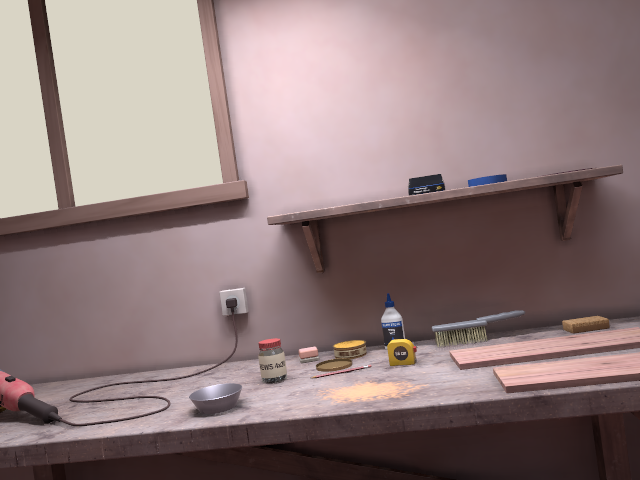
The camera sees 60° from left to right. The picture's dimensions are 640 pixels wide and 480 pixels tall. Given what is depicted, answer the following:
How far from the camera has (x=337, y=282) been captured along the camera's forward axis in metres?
1.828

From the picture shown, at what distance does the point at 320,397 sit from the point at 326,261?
59.8cm

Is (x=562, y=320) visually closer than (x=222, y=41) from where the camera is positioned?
Yes

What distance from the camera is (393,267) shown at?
70.94 inches

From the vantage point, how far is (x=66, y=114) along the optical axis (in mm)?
1929

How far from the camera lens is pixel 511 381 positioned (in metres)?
1.184

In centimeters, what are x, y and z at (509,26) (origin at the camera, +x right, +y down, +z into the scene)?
(59.7, -67.3, 173.0)

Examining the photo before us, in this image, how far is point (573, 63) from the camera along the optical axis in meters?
1.709

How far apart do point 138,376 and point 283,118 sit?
990mm

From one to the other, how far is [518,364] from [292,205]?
86.6cm

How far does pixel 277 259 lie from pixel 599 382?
1.042 metres

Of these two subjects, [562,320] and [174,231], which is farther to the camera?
[174,231]

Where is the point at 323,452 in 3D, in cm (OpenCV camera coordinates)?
(1.2, 71.7, 185.3)

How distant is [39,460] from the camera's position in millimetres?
1277

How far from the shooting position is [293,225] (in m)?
1.841

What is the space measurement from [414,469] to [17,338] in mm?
1472

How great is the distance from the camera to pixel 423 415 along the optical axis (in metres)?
1.158

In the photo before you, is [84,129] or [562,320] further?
[84,129]

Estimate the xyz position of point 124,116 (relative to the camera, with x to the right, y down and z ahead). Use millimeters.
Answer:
(-677, -428, 1901)

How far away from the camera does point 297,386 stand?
1.442 m

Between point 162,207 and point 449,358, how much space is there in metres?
1.052
